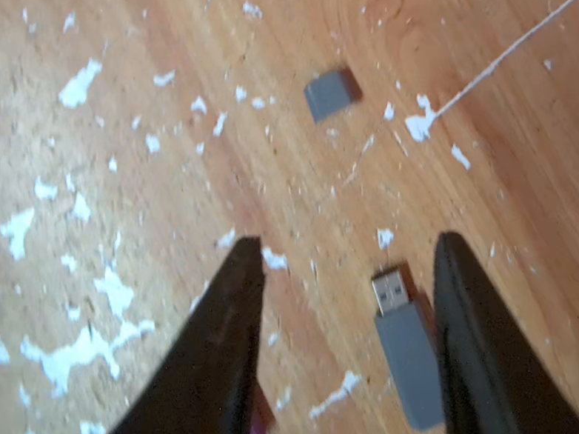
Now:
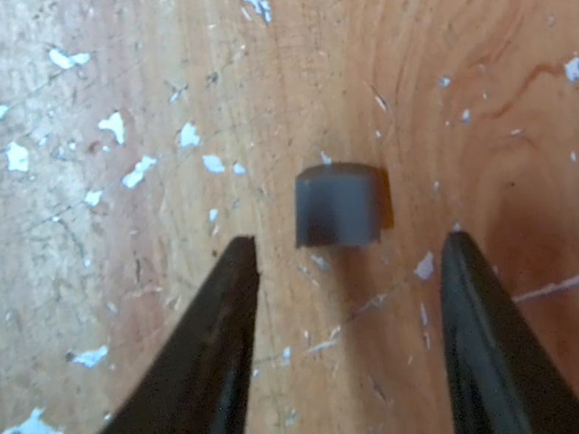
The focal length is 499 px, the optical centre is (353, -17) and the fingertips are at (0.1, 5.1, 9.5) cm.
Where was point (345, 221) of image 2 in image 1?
[337, 104]
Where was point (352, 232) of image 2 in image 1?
[343, 109]
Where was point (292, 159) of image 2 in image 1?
[298, 82]
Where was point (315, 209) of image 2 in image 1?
[319, 105]
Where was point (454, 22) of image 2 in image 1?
out of view
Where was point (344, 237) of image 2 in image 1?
[340, 113]
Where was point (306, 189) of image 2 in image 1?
[311, 96]
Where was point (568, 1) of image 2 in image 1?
out of view
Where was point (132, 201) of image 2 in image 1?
[222, 141]
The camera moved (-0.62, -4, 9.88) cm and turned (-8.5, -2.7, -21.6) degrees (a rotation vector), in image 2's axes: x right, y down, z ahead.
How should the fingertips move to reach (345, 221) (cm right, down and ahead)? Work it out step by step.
In image 1: (337, 104)
Lens distortion: small
With the camera's turn undone = (337, 104) rotated by (8.5, 2.7, 21.6) degrees = (331, 20)
Shift in y = 20 - 221 = -201 px
Pixels from centre = 20 - (-17) = 37 px
Depth = (focal length * move down - pixels from centre * move ahead) / shift = (499 * (-4) - 37 * 9.88) / (-201) = (-1996 - 365.56) / (-201) = -2361.56 / (-201) = 11.7 cm
Right of the camera ~ -0.2 cm
Down from the camera ~ 5.3 cm
From the fingertips = (right, down, depth) - fingertips = (-0.2, 5.3, 11.7) - (0.1, 5.1, 9.5) = (-0.3, 0.2, 2.2) cm
Between the fingers? no
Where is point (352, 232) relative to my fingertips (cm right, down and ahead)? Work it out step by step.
In image 1: (343, 109)
Lens distortion: small
With the camera's turn undone = (343, 109) rotated by (8.5, 2.7, 21.6) degrees = (335, 26)
Shift in y = 26 - 232 = -206 px
Pixels from centre = 26 - (-17) = 43 px
Depth = (focal length * move down - pixels from centre * move ahead) / shift = (499 * (-4) - 43 * 9.88) / (-206) = (-1996 - 424.84) / (-206) = -2420.84 / (-206) = 11.8 cm
Right of the camera ~ 0.0 cm
Down from the camera ~ 5.5 cm
From the fingertips = (right, down, depth) - fingertips = (0.0, 5.5, 11.8) - (0.1, 5.1, 9.5) = (-0.1, 0.4, 2.3) cm
Between the fingers? no
